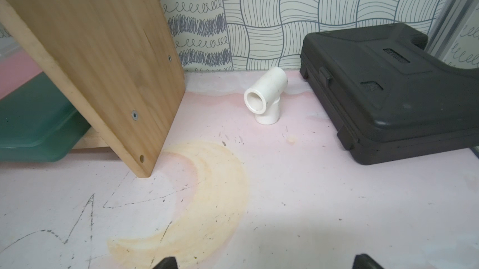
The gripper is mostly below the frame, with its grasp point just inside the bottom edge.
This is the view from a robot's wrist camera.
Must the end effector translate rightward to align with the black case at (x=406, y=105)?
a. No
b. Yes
b.
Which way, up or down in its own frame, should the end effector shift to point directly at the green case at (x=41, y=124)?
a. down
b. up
b.
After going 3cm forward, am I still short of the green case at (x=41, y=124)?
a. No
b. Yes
b.
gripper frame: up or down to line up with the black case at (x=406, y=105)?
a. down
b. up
b.
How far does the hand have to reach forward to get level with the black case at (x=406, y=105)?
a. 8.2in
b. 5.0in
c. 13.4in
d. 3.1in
b.
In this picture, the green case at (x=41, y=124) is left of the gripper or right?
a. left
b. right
a.
